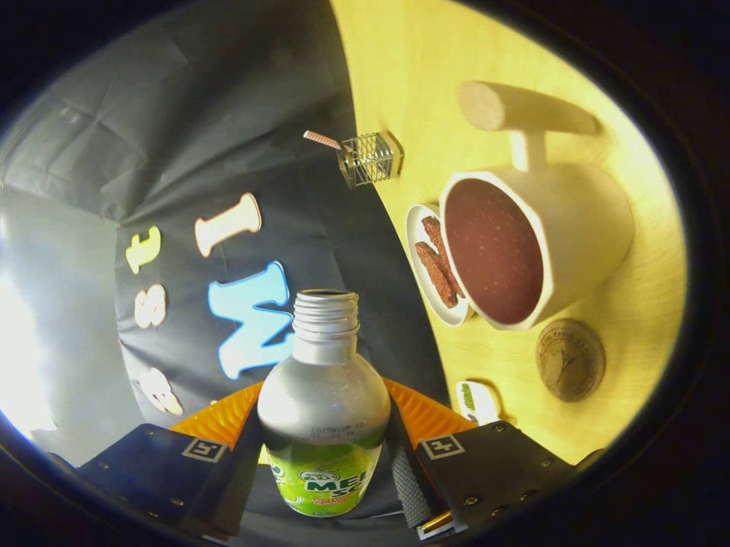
Query: Compare the depth of the spot at pixel (x=338, y=456) and the spot at pixel (x=292, y=112). Which is farther?
(A) the spot at pixel (x=292, y=112)
(B) the spot at pixel (x=338, y=456)
Result: (A)
Query: Compare the depth of the spot at pixel (x=210, y=245) and the spot at pixel (x=449, y=369). Which is farther?
(A) the spot at pixel (x=449, y=369)
(B) the spot at pixel (x=210, y=245)
Result: (B)
Query: What's the length of the vector from the spot at pixel (x=128, y=327) to the spot at pixel (x=449, y=369)?
(A) 2551 millimetres
(B) 5195 millimetres
(C) 10579 millimetres
(D) 1253 millimetres
Result: (D)
